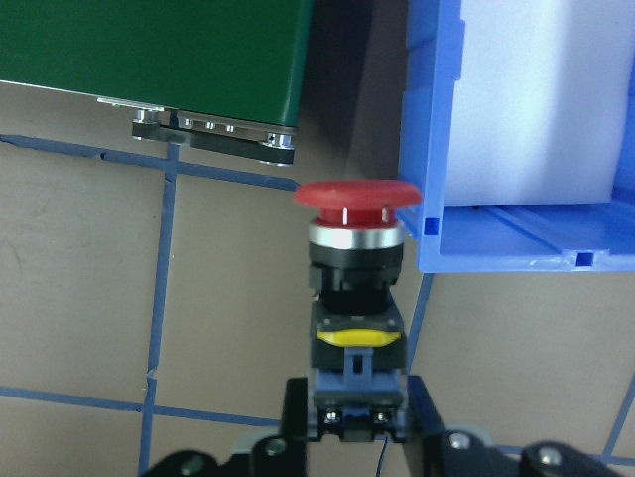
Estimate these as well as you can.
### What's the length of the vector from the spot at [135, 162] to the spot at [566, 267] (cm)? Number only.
33.3

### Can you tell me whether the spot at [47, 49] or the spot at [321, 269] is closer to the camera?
spot at [321, 269]

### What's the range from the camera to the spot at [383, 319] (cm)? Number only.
13.5

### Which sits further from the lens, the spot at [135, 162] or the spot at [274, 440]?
spot at [135, 162]

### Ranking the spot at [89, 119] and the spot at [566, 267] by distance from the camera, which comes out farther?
spot at [89, 119]

